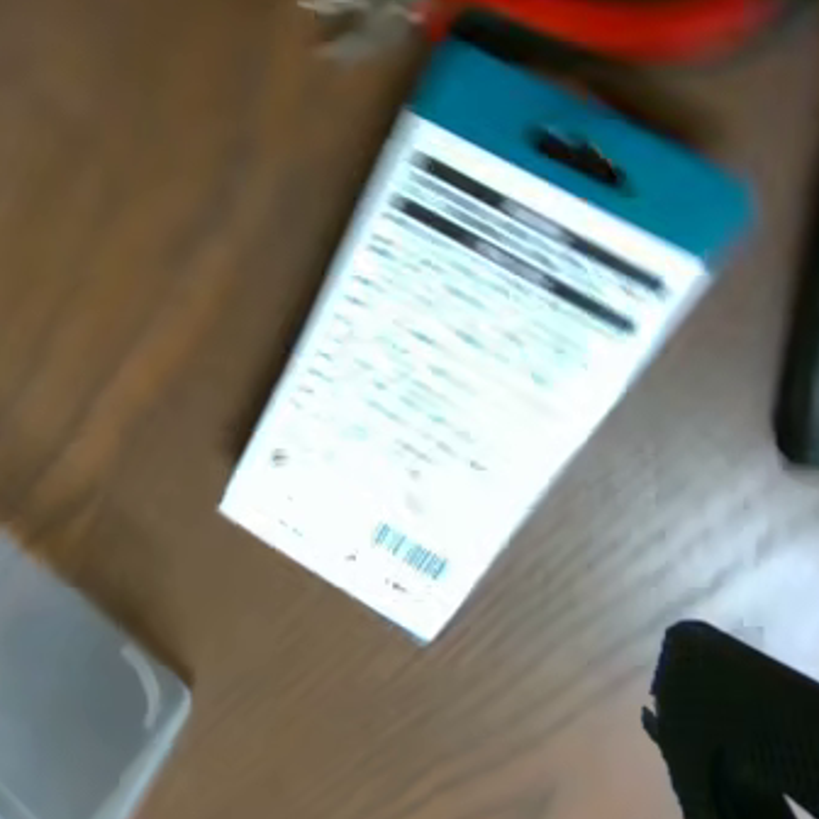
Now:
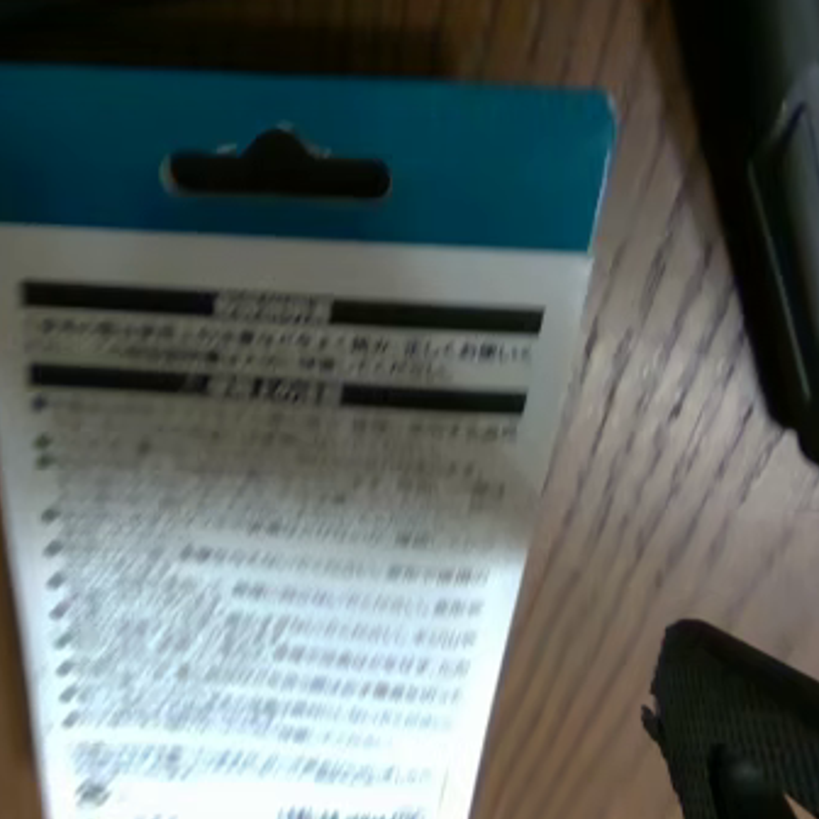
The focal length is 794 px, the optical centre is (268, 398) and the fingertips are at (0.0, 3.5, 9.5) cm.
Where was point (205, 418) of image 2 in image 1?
[469, 262]
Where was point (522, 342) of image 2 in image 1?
[646, 293]
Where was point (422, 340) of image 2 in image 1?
[599, 270]
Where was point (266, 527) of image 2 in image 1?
[466, 337]
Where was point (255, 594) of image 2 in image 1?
[438, 375]
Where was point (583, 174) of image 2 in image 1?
[724, 222]
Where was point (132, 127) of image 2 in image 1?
[517, 104]
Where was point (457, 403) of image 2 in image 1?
[600, 311]
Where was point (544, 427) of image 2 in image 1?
[636, 351]
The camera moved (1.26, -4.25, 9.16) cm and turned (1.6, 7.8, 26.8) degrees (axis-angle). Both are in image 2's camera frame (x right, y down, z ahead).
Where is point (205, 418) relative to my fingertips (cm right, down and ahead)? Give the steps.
Match in image 1: (469, 262)
Lens distortion: small
Without the rotation = (469, 262) rotated by (-1.6, -7.8, -26.8) degrees = (285, 237)
Shift in y = 237 − 418 = -181 px
Pixels from centre = 237 − 398 = -161 px
Depth = (focal length × move down − pixels from centre × move ahead) ÷ shift = (794 × (-4.25) − (-161) × 9.16) ÷ (-181) = (-3374.5 − (-1474.76)) ÷ (-181) = -1899.74 ÷ (-181) = 10.5 cm
Right of the camera = (x − centre x) × depth ÷ focal length = (205 − 268) × 10.5 ÷ 794 = -0.8 cm
Down from the camera = (y − centre y) × depth ÷ focal length = (418 − 398) × 10.5 ÷ 794 = 0.3 cm
From the fingertips = (right, down, depth) − fingertips = (-0.8, 0.3, 10.5) − (0.0, 3.5, 9.5) = (-0.8, -3.2, 1.0) cm
Between the fingers? no
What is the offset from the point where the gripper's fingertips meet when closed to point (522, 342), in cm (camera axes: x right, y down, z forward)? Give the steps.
Match in image 1: (646, 293)
Lens distortion: small
Without the rotation = (646, 293) rotated by (-1.6, -7.8, -26.8) degrees = (446, 193)
Shift in y = 193 − 342 = -149 px
Pixels from centre = 193 − 398 = -205 px
Depth = (focal length × move down − pixels from centre × move ahead) ÷ shift = (794 × (-4.25) − (-205) × 9.16) ÷ (-149) = (-3374.5 − (-1877.8)) ÷ (-149) = -1496.7 ÷ (-149) = 10.0 cm
Right of the camera = (x − centre x) × depth ÷ focal length = (522 − 268) × 10.0 ÷ 794 = 3.2 cm
Down from the camera = (y − centre y) × depth ÷ focal length = (342 − 398) × 10.0 ÷ 794 = -0.7 cm
From the fingertips = (right, down, depth) − fingertips = (3.2, -0.7, 10.0) − (0.0, 3.5, 9.5) = (3.2, -4.2, 0.5) cm
Between the fingers? no
